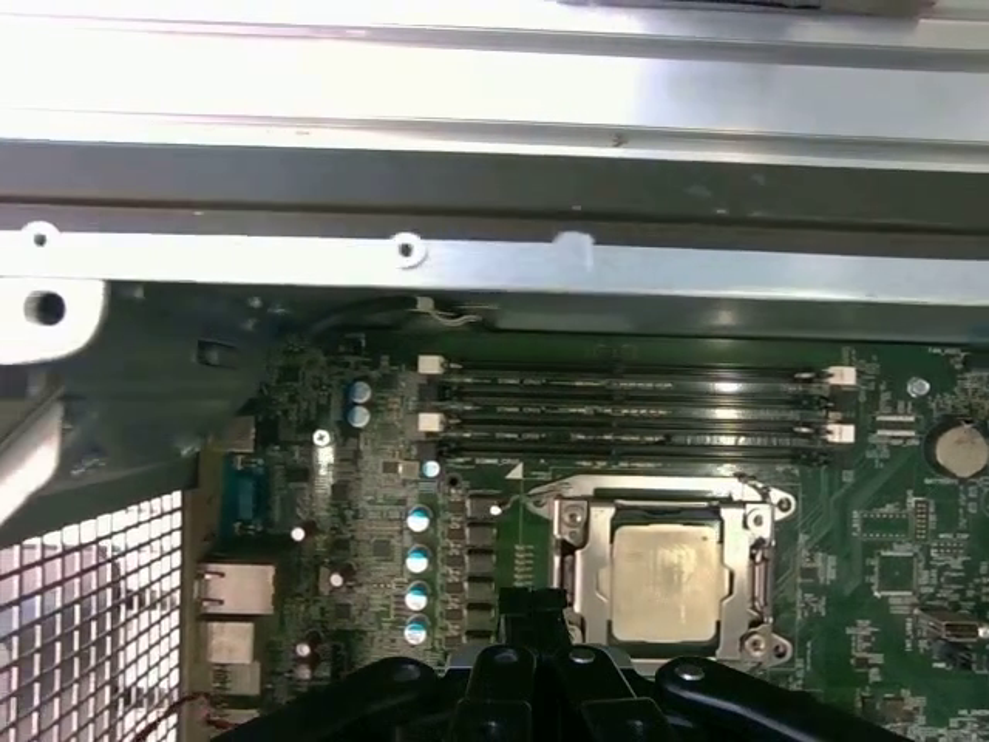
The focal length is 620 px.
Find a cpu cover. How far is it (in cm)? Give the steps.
Position in the image: (665, 498)
Edges: (548, 567), (769, 574)
Size in the image = sqrt((769 - 548)^2 + (574 - 567)^2) = 221 px
True size ≈ 8.2 cm
Distance from the camera = focal length * true size / size in the image = 620 * 8.2 / 221 = 23.0 cm
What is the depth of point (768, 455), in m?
0.231
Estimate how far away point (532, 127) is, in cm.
26.2
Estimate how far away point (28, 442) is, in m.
0.098
